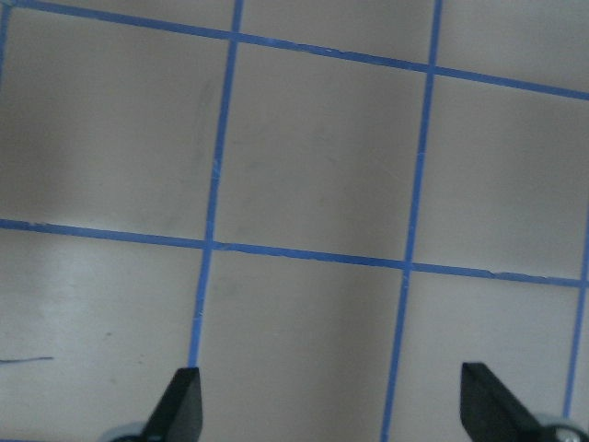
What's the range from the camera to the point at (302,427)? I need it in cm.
50.1 cm
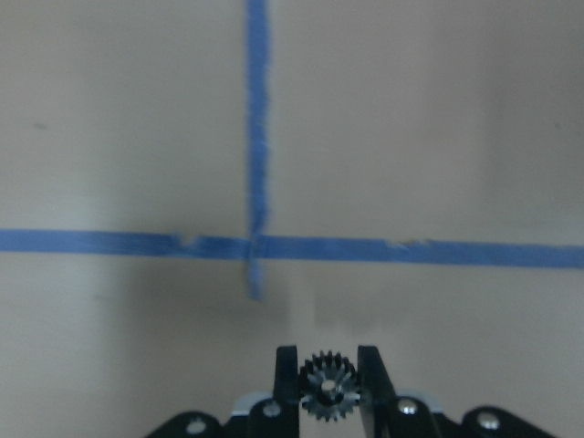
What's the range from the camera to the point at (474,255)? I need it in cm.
19.6 cm
